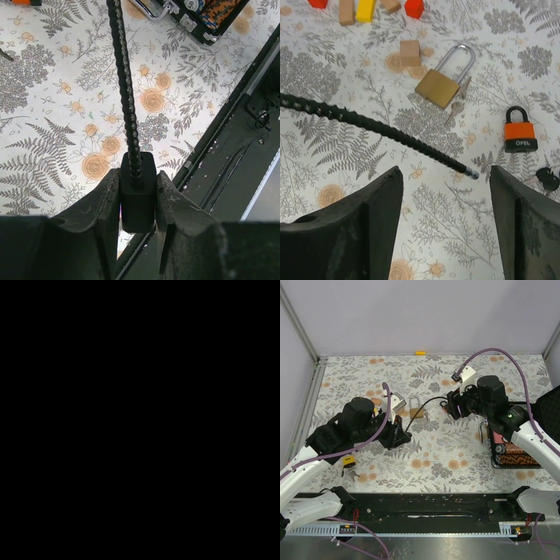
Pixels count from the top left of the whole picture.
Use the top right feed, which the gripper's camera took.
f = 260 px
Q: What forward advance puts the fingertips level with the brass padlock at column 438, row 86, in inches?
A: 9.4 inches
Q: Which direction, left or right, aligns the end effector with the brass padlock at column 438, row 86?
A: Left
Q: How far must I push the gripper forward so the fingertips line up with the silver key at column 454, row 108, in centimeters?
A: 21.8 centimeters
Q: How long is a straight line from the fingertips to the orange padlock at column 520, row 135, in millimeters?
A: 249 millimeters
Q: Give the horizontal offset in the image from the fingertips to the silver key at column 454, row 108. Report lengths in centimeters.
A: 1.2 centimeters to the right
